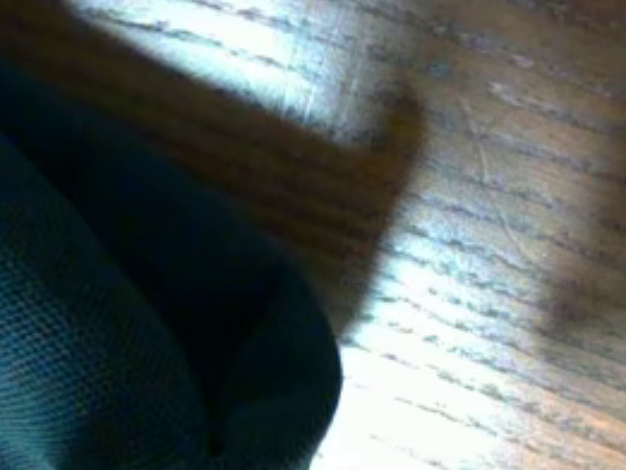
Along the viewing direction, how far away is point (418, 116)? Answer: 10.4 cm
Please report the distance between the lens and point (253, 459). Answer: 9.0 cm
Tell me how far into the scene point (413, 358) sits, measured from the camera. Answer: 11.8 cm
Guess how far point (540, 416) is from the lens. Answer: 11.7 cm
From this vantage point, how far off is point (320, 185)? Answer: 11.0 cm
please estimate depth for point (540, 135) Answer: 10.1 cm
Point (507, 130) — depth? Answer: 10.2 cm
